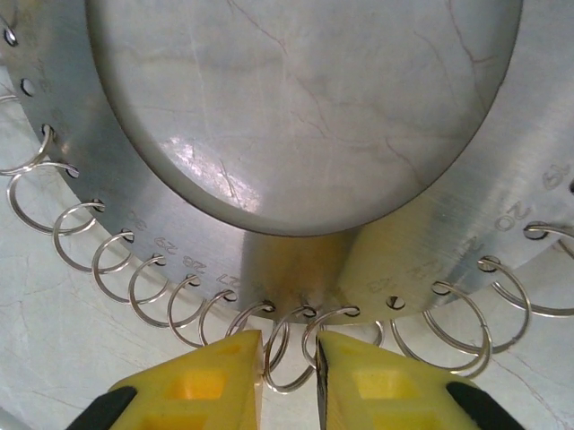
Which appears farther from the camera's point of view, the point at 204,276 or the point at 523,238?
the point at 204,276

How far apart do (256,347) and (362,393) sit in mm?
26

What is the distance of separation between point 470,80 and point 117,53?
0.079 meters

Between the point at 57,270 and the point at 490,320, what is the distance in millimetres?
133

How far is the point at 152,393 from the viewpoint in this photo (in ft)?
0.205

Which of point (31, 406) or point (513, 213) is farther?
point (31, 406)

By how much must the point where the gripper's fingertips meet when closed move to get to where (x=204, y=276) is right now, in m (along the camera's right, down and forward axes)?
(-0.025, -0.017, 0.011)

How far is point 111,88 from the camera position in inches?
3.47

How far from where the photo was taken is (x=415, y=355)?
3.81 inches

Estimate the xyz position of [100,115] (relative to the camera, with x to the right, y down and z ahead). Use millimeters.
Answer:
(-47, -26, 90)

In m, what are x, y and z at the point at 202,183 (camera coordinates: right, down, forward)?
(-0.021, -0.009, 0.093)

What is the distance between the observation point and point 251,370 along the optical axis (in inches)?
2.85

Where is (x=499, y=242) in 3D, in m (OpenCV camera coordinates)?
(0.050, 0.006, 0.080)

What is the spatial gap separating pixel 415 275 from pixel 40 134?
107 mm

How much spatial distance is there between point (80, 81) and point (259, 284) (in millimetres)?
70

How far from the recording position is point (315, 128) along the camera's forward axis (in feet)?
0.263

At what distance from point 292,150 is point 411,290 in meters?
0.045

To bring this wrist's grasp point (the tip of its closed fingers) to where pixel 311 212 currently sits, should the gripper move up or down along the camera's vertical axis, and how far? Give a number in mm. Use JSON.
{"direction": "up", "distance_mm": 36}

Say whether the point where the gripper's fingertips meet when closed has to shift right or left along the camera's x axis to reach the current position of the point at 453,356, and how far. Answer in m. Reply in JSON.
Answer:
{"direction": "right", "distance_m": 0.045}

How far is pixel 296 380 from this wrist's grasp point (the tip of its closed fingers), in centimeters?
2.3

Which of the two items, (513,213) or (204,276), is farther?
(204,276)

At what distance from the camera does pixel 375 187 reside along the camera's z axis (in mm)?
82

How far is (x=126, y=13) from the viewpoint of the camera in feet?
0.263

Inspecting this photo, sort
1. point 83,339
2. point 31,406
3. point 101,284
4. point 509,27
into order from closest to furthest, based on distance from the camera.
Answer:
1. point 509,27
2. point 101,284
3. point 83,339
4. point 31,406

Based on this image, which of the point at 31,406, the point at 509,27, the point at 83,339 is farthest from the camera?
the point at 31,406

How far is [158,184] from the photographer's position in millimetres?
94

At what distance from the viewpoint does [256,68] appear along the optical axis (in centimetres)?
7.8
